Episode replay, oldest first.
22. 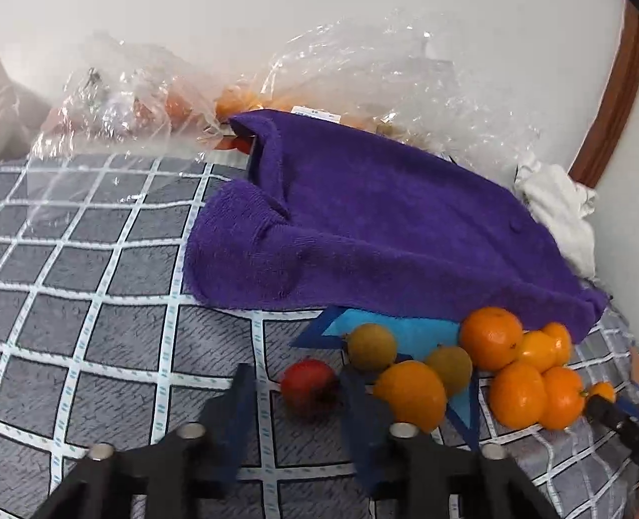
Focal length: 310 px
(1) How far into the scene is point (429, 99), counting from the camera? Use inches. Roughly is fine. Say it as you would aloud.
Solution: Fifteen inches
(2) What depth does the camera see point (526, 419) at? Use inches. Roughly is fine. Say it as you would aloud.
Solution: Five inches
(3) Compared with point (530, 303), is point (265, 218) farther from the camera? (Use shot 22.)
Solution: No
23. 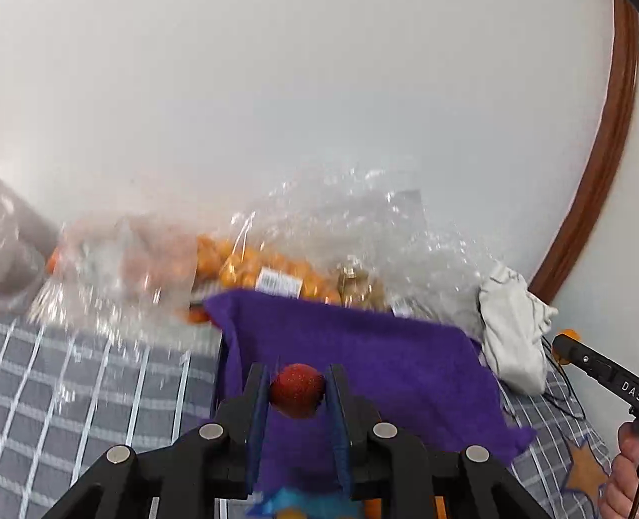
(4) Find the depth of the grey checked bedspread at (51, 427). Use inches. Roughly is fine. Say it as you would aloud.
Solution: Six inches
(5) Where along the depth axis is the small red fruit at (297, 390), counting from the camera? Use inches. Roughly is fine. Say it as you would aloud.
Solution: Four inches
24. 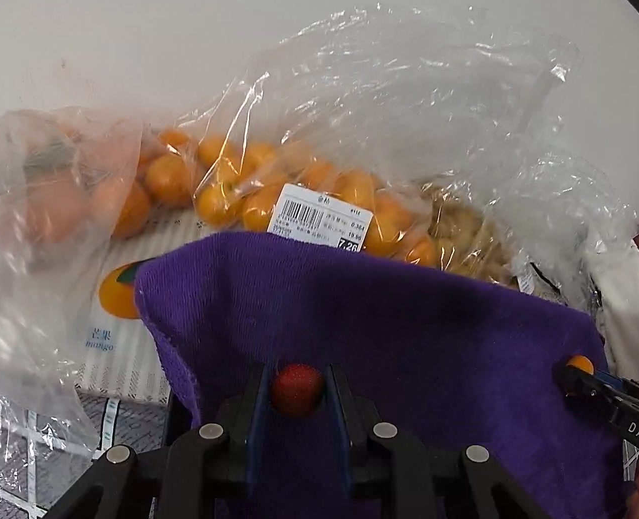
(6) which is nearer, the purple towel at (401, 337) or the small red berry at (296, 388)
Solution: The small red berry
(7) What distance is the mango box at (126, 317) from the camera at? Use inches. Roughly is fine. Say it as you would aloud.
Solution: Five inches
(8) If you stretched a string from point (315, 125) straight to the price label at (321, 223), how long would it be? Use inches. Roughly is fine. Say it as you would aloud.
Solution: Three inches
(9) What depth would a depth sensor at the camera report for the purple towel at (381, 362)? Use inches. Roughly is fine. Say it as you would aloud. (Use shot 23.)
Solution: Fourteen inches
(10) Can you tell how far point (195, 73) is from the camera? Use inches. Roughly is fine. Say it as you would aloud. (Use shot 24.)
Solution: Eight inches
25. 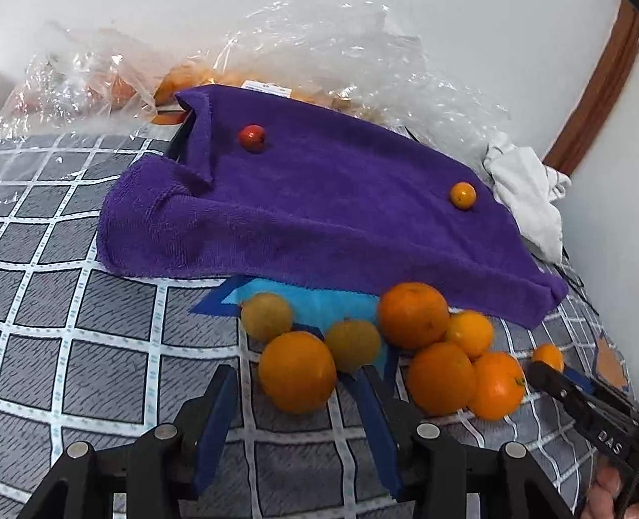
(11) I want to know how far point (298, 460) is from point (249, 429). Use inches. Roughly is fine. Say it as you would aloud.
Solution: One inch
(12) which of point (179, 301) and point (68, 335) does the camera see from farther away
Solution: Point (179, 301)
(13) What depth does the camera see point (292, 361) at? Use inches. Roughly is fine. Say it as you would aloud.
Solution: Four inches
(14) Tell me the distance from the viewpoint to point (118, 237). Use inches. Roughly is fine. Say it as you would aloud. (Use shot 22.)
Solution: Six inches
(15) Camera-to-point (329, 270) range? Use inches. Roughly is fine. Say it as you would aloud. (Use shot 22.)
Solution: Six inches
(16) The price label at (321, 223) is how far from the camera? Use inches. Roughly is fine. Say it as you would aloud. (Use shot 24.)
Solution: Seven inches
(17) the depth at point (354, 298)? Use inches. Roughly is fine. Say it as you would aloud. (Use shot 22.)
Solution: Six inches
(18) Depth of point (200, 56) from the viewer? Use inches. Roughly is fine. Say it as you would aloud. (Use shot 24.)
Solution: Seven inches
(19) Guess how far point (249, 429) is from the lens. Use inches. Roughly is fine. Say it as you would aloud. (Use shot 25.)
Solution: Four inches
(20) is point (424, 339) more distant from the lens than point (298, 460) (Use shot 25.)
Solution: Yes
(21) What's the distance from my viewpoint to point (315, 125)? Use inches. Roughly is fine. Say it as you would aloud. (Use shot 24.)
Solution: Eight inches
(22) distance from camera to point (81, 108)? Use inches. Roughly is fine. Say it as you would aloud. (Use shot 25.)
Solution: Seven inches
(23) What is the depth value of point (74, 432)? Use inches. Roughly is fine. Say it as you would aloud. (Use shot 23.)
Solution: Seven inches
